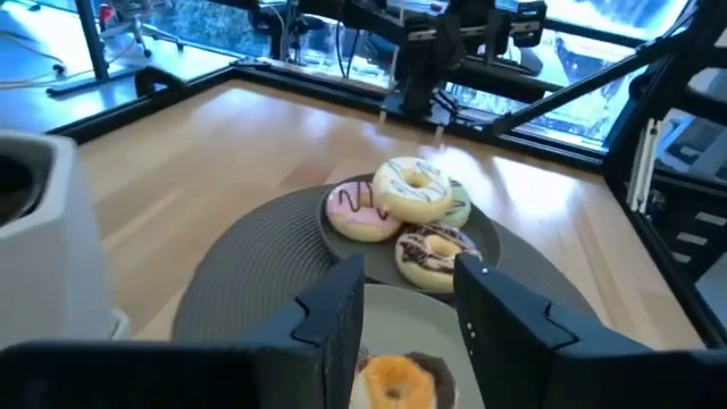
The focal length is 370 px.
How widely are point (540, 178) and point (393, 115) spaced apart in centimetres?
30.3

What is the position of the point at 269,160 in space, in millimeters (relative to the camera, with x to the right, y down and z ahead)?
(-136, -66, 517)

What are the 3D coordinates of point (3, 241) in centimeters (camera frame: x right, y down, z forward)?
(-13.5, 1.2, 13.5)

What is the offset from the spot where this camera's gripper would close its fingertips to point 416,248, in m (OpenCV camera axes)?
(0.036, 0.018, 0.234)

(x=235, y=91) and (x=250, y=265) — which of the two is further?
(x=235, y=91)

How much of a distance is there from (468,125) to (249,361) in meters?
0.74

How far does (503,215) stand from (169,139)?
480 mm

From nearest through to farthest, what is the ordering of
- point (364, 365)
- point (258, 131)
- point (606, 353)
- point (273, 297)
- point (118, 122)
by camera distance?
point (606, 353) → point (364, 365) → point (273, 297) → point (118, 122) → point (258, 131)

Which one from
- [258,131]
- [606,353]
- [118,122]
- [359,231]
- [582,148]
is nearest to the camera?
[606,353]

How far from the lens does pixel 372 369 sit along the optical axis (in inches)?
8.38

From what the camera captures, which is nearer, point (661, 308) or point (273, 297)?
point (273, 297)

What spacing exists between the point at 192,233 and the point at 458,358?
10.54 inches

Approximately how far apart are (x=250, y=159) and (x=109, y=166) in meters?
0.16

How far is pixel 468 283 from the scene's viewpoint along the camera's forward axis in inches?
3.54

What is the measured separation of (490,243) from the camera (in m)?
0.40

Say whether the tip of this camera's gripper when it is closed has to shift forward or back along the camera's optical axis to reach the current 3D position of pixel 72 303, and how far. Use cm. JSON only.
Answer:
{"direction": "forward", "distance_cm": 6.7}

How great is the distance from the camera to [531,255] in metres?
0.43

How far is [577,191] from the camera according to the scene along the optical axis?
2.091 feet

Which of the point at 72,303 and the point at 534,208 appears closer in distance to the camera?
the point at 72,303

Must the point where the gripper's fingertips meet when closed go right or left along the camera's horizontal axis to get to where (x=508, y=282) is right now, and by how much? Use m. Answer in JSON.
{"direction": "right", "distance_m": 0.023}

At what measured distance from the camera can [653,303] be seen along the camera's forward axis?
40.0 centimetres

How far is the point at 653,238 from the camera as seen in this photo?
0.51 metres

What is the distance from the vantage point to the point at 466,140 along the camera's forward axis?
2.421 ft

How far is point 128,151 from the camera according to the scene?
467 millimetres

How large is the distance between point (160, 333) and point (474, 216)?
1.102 feet

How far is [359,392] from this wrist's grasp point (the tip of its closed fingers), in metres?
0.13

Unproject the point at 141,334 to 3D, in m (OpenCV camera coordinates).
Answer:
(-0.159, 0.089, 0.257)
